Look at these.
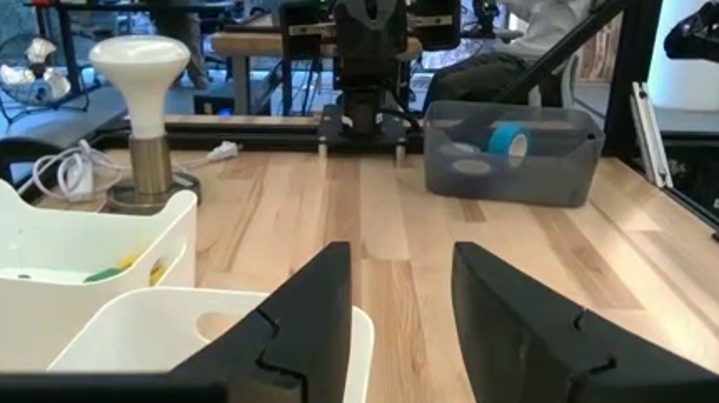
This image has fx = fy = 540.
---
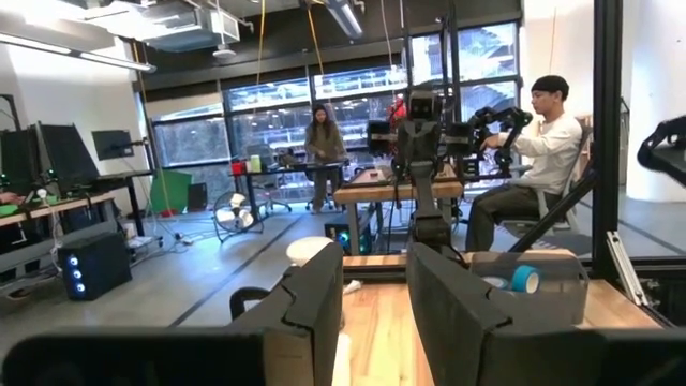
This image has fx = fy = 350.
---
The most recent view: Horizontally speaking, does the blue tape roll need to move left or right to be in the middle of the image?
Left
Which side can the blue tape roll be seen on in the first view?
Right
